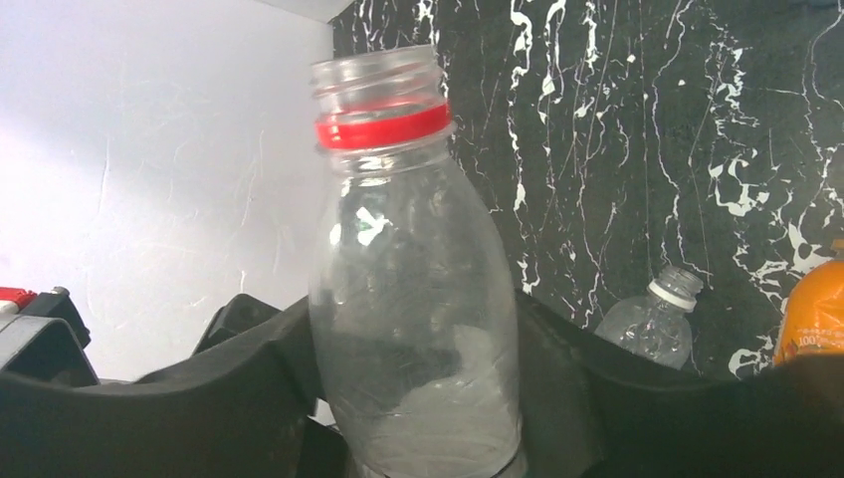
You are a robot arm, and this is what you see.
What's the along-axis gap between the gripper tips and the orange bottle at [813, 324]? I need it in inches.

1.1 inches

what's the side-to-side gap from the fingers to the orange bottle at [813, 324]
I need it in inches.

right: 8.2 inches

